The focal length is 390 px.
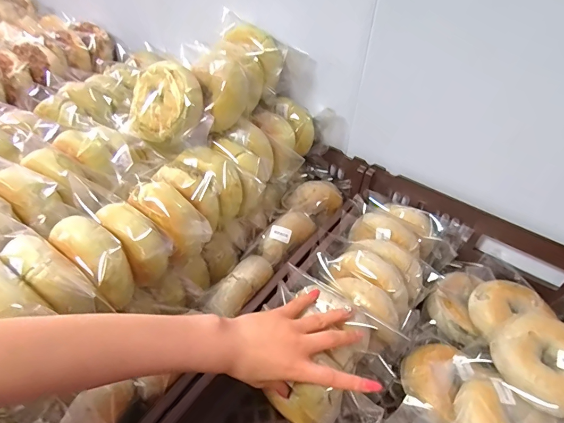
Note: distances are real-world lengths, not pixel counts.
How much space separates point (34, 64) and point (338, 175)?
1.827 feet

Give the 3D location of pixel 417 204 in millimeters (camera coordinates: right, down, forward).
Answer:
(204, -10, 587)

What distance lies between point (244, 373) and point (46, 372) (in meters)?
0.166

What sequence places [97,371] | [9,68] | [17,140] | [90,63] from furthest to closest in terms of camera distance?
[90,63] > [9,68] > [17,140] > [97,371]

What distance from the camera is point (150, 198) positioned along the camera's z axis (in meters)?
0.436

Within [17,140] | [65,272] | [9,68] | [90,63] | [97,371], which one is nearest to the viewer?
[97,371]

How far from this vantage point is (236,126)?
1.795 feet

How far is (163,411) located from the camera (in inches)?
15.29

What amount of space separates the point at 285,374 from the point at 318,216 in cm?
27.8

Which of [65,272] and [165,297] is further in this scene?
[165,297]

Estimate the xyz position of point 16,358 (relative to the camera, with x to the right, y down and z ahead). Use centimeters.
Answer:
(-17.5, 9.7, 25.7)

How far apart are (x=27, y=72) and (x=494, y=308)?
0.810 m

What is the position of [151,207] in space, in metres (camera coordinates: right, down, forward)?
(-0.147, -0.005, 0.437)

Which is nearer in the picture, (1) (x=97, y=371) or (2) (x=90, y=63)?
(1) (x=97, y=371)

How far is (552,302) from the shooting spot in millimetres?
520

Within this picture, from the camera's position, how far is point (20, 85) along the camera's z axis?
661 mm

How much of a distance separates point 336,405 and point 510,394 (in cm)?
19.0

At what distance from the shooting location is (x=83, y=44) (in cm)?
74.1

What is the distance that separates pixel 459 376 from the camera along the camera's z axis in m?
0.456

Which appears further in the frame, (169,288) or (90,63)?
(90,63)

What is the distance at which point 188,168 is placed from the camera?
1.573ft

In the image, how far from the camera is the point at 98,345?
0.287 metres

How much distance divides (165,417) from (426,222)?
0.416 metres
